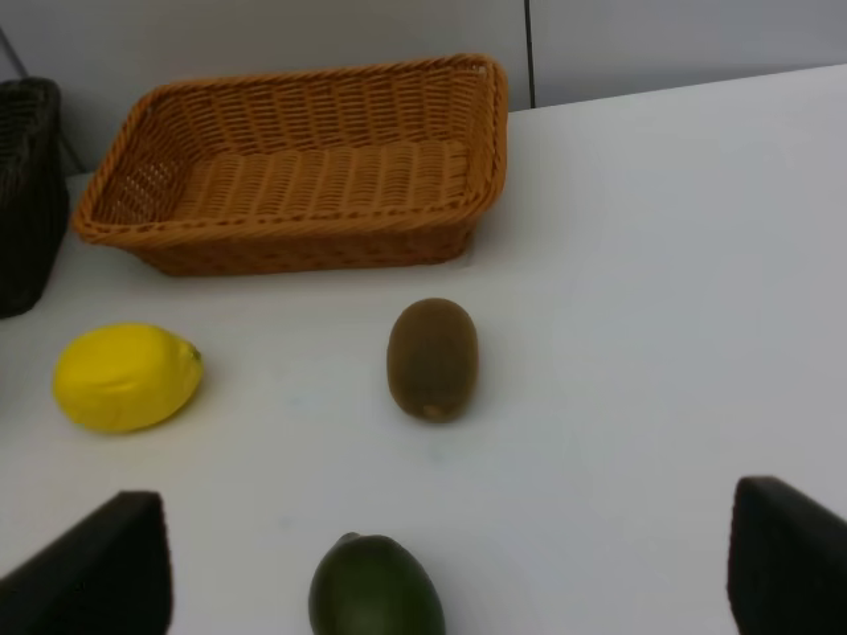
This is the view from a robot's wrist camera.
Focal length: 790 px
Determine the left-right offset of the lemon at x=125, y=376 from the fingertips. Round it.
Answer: left 0.17 m
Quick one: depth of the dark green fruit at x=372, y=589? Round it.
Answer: 0.34 m
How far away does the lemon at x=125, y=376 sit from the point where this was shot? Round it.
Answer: 0.45 m
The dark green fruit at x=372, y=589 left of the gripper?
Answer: yes
